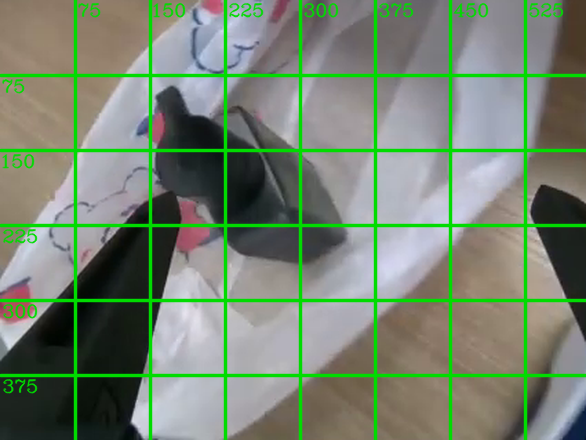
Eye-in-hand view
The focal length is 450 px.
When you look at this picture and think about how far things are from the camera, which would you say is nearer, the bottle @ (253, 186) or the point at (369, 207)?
the bottle @ (253, 186)

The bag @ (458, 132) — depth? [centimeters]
22 centimetres

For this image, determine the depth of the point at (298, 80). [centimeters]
30 centimetres

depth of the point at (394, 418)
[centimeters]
25 centimetres

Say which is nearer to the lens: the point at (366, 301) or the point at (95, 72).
the point at (366, 301)

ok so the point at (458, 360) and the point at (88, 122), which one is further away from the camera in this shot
the point at (88, 122)

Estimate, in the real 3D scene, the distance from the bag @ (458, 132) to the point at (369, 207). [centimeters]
7 centimetres

